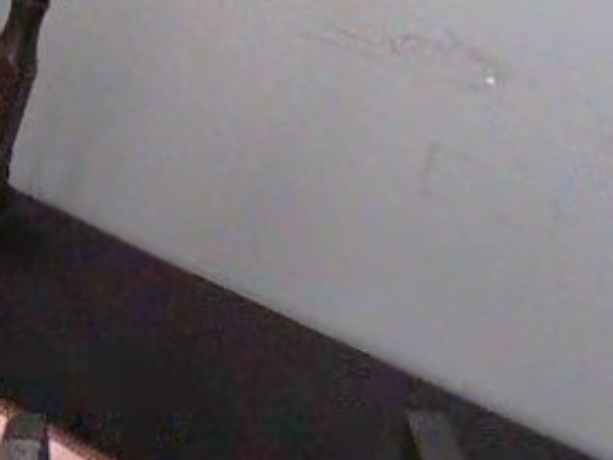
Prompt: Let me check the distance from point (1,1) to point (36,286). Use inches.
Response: 5.9 inches.

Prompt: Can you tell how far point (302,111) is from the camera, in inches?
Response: 16.8 inches.

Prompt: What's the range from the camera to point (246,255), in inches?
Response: 18.2 inches.

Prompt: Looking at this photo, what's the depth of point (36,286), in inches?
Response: 15.7 inches.

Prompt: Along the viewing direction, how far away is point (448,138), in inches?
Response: 16.5 inches.

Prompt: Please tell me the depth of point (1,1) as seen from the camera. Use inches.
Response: 16.8 inches.

